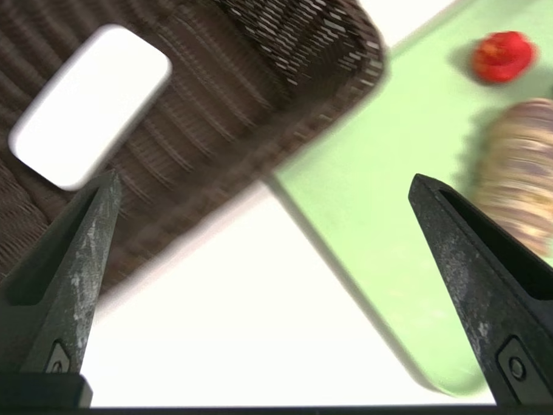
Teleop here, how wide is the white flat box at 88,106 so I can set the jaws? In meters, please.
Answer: Approx. 0.071 m.
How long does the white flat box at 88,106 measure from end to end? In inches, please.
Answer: Approx. 5.2 in.
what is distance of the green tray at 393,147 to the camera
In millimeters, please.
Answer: Approx. 349 mm.
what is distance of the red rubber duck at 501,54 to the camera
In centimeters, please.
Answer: Approx. 33.2 cm.
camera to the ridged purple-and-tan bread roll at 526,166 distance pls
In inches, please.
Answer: Approx. 12.2 in.
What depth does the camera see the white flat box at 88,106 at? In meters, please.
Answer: Approx. 0.298 m.
